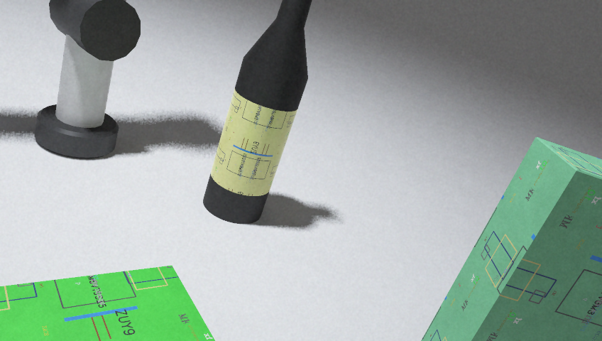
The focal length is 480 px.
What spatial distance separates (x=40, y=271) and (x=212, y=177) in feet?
0.710

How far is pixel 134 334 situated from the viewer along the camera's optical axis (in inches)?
14.43

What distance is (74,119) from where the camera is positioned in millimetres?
590

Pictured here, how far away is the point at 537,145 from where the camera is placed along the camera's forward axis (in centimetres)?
30.1

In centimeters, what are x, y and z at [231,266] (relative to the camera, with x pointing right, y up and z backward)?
(-7.2, -10.0, -50.6)

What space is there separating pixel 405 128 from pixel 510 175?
0.918ft

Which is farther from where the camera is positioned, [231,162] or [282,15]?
[231,162]

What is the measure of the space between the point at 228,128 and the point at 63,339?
280mm

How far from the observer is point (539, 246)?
0.276 meters

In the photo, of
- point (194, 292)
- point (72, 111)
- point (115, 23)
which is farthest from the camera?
point (72, 111)

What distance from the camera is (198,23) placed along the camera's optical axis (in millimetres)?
1621

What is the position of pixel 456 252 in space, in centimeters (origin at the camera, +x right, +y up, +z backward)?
(22.8, -12.0, -71.0)

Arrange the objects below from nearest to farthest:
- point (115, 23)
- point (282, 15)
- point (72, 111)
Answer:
point (282, 15)
point (115, 23)
point (72, 111)

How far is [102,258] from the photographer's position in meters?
0.452

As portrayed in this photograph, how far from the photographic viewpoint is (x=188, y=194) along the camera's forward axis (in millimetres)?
608

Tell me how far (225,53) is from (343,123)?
1.460ft

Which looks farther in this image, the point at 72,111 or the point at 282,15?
the point at 72,111

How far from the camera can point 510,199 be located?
312 mm

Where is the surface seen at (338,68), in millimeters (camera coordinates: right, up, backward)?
(135, 362, -1721)

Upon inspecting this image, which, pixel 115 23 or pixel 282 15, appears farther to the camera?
pixel 115 23

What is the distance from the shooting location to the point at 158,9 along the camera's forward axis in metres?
1.604

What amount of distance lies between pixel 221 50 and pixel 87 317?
1.109 meters

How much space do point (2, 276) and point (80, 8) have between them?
0.953 feet
